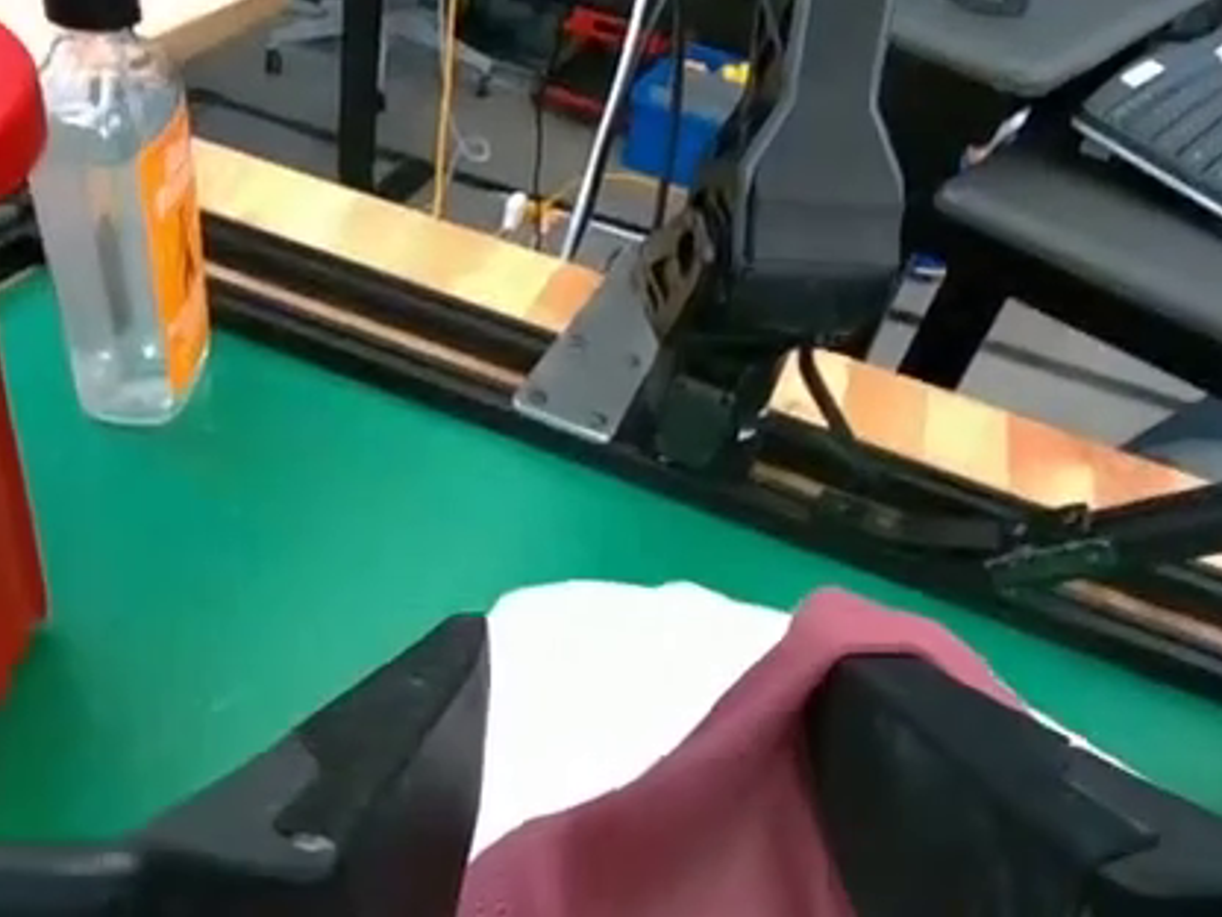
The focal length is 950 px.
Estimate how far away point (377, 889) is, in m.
0.06
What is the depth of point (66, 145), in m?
0.33
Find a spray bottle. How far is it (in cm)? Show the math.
Location: (127, 210)
Edge pixels: (34, 199), (194, 183)
Size in the image = √((194 − 34)² + (199 − 183)²) = 161 px
Real size ≈ 6.3 cm
Distance = focal length × real size ÷ size in the image = 950 × 6.3 ÷ 161 = 37.2 cm
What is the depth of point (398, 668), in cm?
8.9
